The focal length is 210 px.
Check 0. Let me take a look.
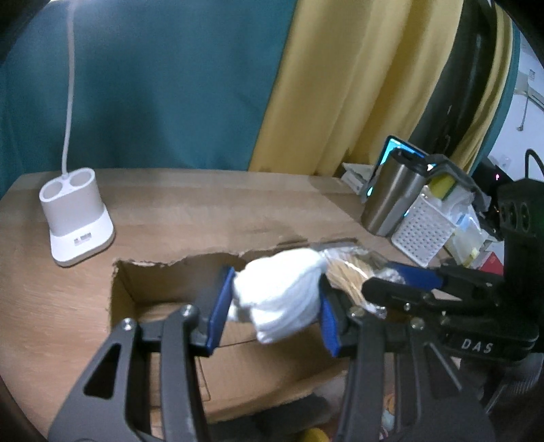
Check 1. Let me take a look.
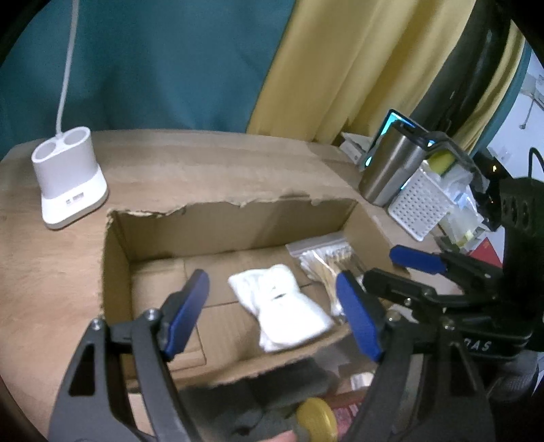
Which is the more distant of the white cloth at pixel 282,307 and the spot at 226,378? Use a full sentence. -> Seen from the camera, of the white cloth at pixel 282,307 and the spot at 226,378 the further one is the white cloth at pixel 282,307.
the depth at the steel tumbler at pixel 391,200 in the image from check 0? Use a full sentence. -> Looking through the camera, the steel tumbler at pixel 391,200 in the image from check 0 is about 33.0 cm away.
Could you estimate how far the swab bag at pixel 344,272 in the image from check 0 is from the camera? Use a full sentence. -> The swab bag at pixel 344,272 in the image from check 0 has a depth from the camera of 15.2 cm.
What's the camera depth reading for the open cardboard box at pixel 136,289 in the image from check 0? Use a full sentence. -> The open cardboard box at pixel 136,289 in the image from check 0 appears at a camera distance of 15.2 cm.
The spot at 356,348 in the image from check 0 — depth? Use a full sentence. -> Looking through the camera, the spot at 356,348 in the image from check 0 is about 6.0 cm away.
